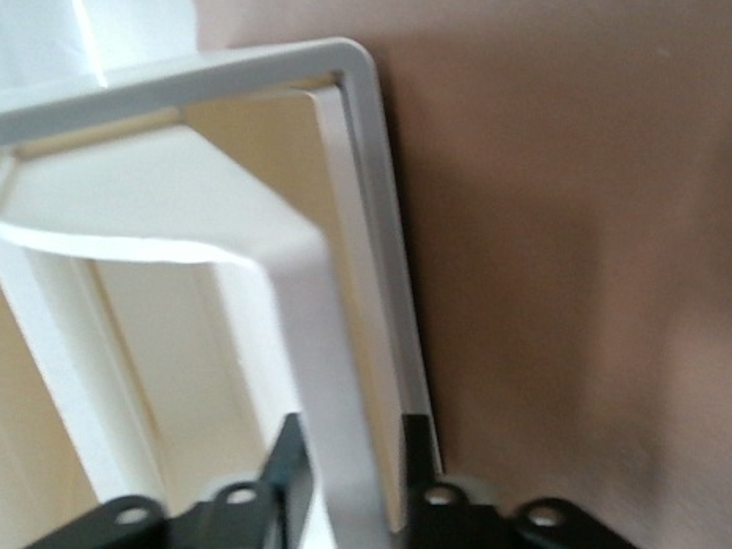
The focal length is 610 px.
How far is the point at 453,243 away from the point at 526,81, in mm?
Around 86 mm.
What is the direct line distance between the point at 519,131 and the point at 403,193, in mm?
Around 101 mm.
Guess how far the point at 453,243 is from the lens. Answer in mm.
Around 250 mm.
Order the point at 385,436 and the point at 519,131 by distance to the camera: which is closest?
The point at 519,131.
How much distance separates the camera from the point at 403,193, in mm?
Around 282 mm.
